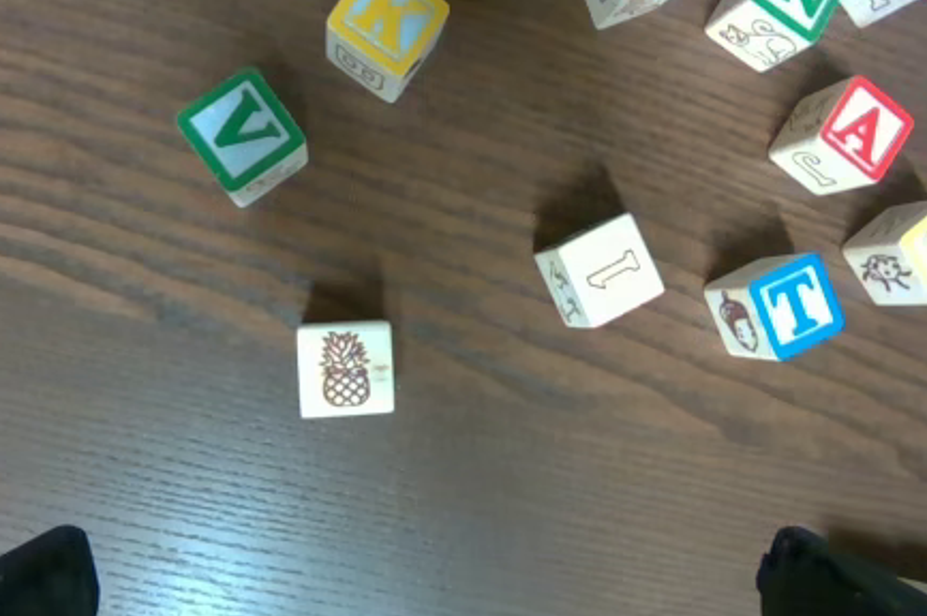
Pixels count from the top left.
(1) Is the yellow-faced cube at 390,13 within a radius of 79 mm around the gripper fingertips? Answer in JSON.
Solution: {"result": false}
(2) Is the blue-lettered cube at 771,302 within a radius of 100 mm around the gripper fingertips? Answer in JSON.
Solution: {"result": false}
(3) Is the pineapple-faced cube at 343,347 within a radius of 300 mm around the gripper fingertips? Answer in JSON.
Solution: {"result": true}
